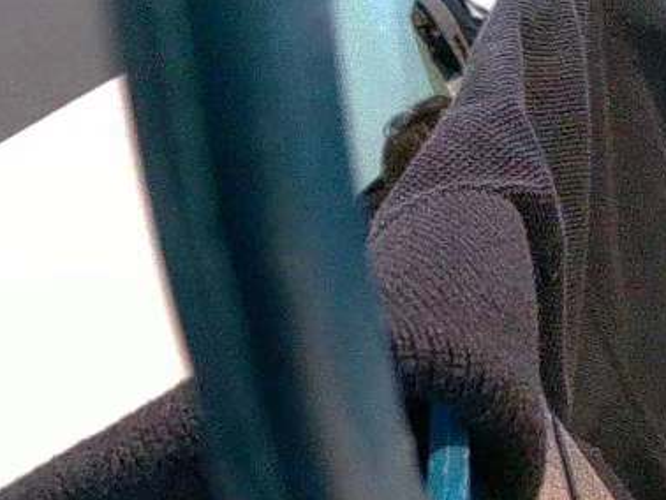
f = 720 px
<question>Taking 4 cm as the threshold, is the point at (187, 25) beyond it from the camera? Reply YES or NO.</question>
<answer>YES</answer>
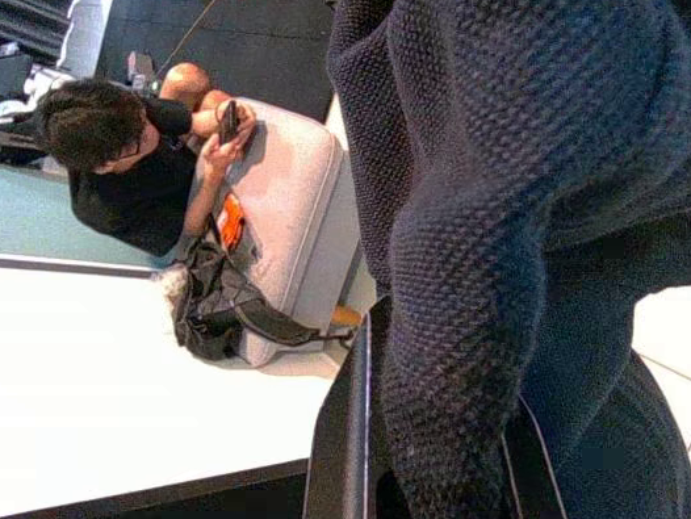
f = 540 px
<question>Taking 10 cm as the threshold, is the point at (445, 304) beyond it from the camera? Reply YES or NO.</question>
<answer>NO</answer>
